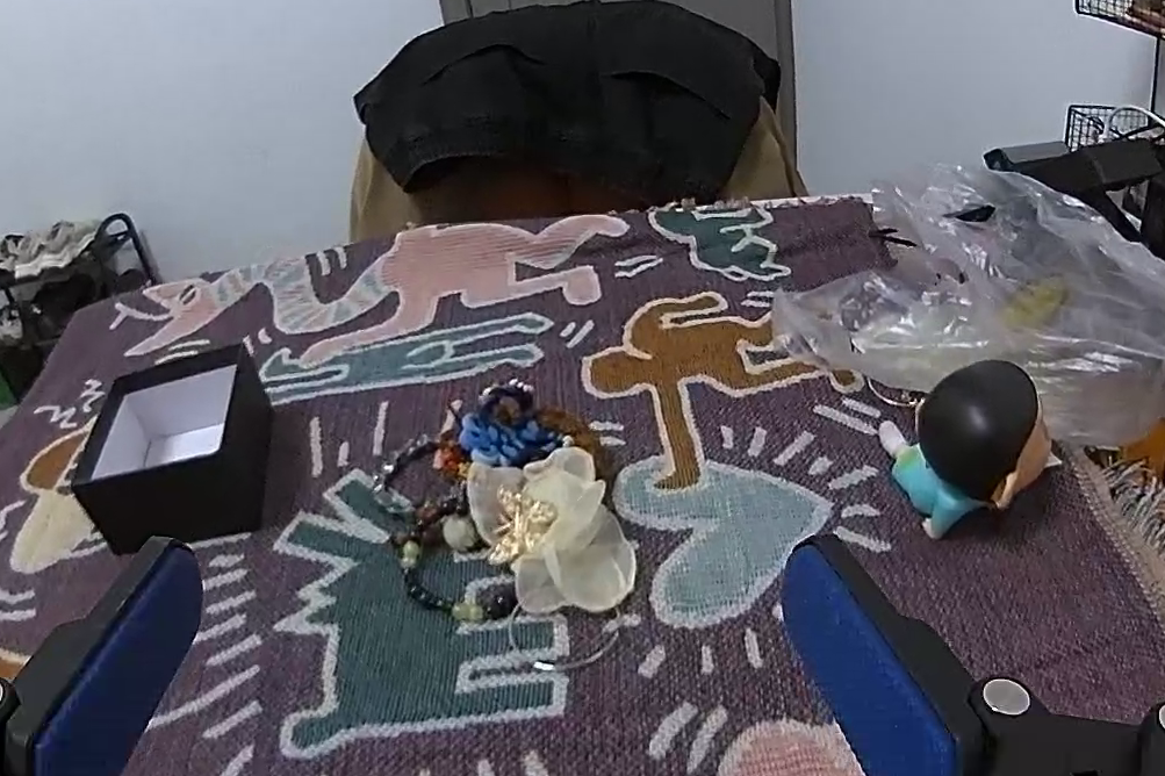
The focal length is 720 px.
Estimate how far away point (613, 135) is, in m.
0.770
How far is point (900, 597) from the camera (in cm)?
27.1
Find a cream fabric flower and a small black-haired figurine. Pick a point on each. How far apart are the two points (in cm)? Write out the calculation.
Cream fabric flower: at (540, 516), depth ≈ 33.9 cm
Small black-haired figurine: at (986, 443), depth ≈ 25.0 cm
Difference in the image plane ≈ 19.2 cm
Depth difference = 33.9 − 25.0 = 8.9 cm
Distance = √(difference in the image plane² + depth difference²) = √(19.2² + 8.9²) = 21.2 cm
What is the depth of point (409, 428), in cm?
44.6
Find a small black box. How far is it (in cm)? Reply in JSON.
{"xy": [205, 411], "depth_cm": 47.2}
